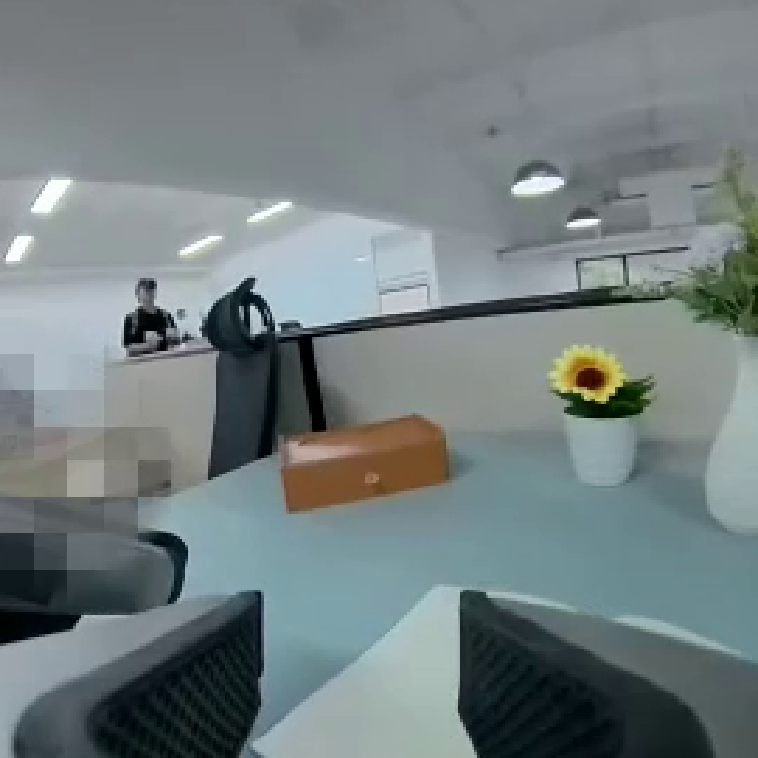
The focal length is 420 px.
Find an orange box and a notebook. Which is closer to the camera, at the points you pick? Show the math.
Orange box: at (369, 461), depth ≈ 59.1 cm
Notebook: at (374, 745), depth ≈ 20.8 cm
Comparison: 20.8 < 59.1
Answer: notebook
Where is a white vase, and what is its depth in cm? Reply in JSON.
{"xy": [731, 487], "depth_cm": 34.1}
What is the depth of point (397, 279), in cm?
575.7
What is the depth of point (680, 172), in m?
4.59
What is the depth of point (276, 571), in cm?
43.7
